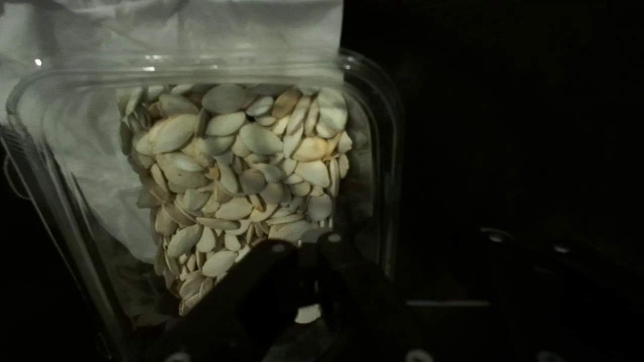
> How far from point (424,312) is the rumpled white sheet at (171,24)? A rough figure will do.
151 mm
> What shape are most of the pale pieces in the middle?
Flat, pointed ovals.
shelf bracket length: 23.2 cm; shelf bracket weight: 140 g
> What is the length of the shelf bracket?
The shelf bracket is 23.2 cm long.
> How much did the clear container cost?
Can't tell from the photo.
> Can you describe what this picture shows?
A dim view of many pale, flat seeds in a clear container, with a crumpled white sheet behind and under them and a dark gripper reaching in from the bottom.
